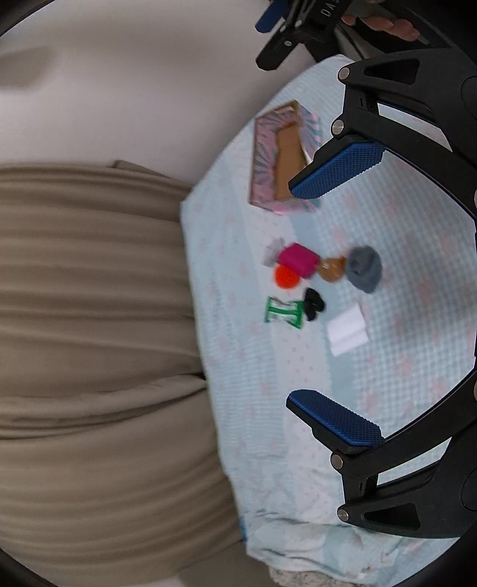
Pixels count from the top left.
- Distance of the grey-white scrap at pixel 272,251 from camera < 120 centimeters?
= Yep.
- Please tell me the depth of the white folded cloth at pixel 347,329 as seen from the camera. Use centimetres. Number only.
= 47.2
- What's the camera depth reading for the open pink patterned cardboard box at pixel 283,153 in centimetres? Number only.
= 61.4
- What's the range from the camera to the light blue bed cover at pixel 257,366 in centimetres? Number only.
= 71.1
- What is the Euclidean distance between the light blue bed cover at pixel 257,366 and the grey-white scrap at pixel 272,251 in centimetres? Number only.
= 36.8
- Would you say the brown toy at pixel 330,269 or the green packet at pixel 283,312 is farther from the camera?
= green packet
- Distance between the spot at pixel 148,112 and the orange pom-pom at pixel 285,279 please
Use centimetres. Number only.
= 89.4
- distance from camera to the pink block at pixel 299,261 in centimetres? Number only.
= 53.1
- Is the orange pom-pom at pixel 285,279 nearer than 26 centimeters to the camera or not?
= Nope.
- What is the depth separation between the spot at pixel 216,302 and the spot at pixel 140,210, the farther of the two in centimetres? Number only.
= 20.2
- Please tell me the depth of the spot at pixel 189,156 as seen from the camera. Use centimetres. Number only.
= 100.1
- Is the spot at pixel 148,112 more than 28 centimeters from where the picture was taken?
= Yep.
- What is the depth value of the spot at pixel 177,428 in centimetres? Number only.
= 81.5
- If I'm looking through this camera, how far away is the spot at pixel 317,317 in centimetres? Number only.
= 54.3
